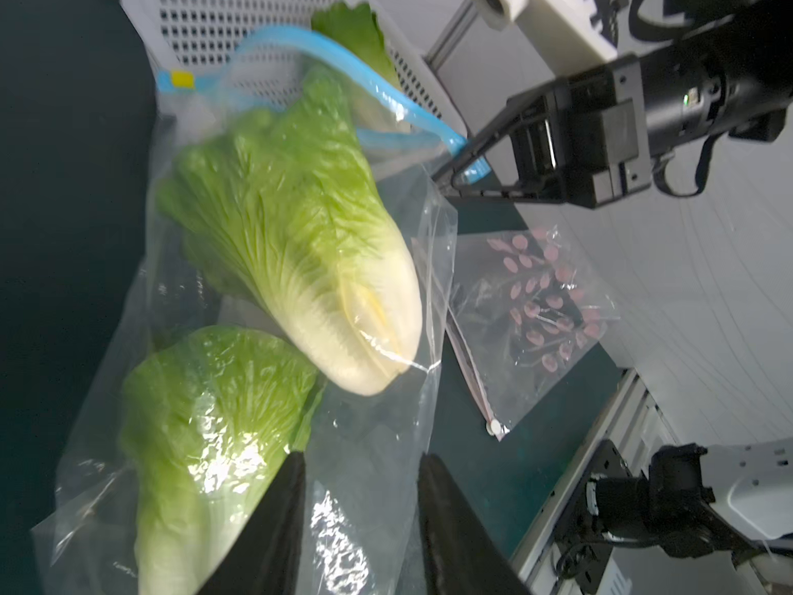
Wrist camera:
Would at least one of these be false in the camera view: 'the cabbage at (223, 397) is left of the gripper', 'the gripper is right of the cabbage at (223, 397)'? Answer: no
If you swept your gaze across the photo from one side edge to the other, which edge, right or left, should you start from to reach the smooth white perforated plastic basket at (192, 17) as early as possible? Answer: left
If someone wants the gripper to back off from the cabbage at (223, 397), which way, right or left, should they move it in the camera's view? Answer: right
